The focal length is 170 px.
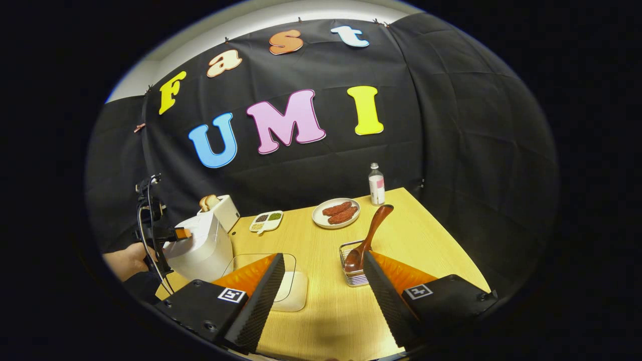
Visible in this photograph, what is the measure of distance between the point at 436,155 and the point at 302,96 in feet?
2.653

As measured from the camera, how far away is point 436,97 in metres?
0.583

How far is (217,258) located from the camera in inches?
14.31

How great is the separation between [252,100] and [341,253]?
837 mm

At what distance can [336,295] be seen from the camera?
0.295 m

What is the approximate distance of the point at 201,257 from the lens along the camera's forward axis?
12.29 inches

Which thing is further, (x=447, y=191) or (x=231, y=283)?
(x=447, y=191)

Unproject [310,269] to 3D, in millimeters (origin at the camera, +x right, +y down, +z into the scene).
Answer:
(-35, 279, 401)

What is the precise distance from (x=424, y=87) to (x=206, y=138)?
1.279 meters

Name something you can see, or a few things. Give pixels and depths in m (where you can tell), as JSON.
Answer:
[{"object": "wire chopstick holder", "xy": [357, 280]}, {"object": "bottle", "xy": [375, 185], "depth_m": 0.603}, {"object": "wooden spoon", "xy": [368, 238], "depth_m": 0.335}, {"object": "clear-lidded white rice container", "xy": [289, 288]}]

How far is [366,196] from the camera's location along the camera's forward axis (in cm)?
73.9

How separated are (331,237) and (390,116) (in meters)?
0.745

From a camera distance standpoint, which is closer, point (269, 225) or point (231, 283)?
point (231, 283)

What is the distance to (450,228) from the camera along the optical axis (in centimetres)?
69.3

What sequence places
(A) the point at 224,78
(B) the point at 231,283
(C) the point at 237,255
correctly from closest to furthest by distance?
(B) the point at 231,283 < (C) the point at 237,255 < (A) the point at 224,78

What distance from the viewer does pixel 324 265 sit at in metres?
0.406

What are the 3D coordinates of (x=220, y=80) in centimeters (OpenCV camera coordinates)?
(-56.5, -64.7, 56.7)

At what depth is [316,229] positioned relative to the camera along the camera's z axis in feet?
1.930
